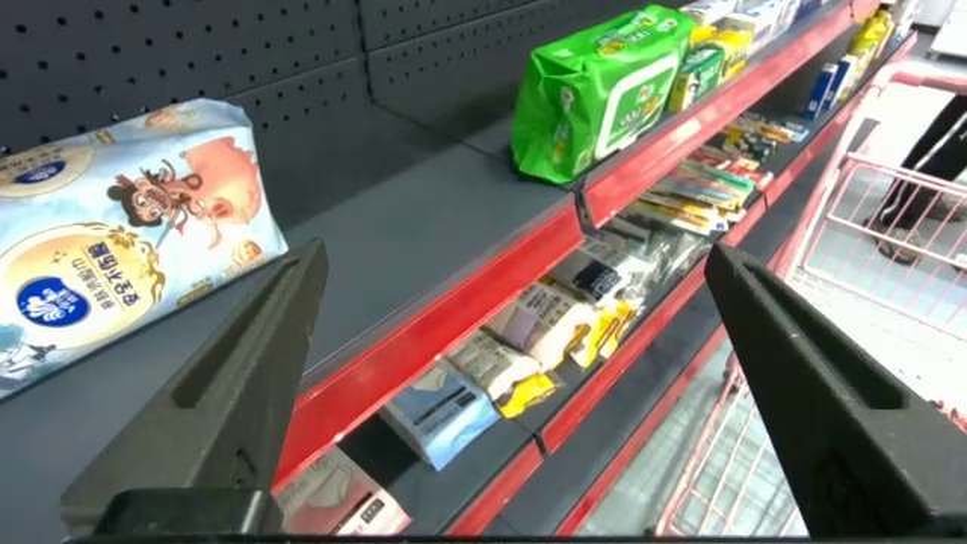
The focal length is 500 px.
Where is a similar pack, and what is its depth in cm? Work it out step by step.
Position in the image: (123, 227)
Opposite edges: (85, 133), (145, 323)
Size in pixels = √((145 − 85)² + (323 − 133)²) = 199 px
Physical size ≈ 12.3 cm
Depth = focal length × physical size / size in pixels = 500 × 12.3 / 199 = 30.9 cm
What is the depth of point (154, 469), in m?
0.07
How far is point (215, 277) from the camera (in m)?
0.34
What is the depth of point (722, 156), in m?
1.21
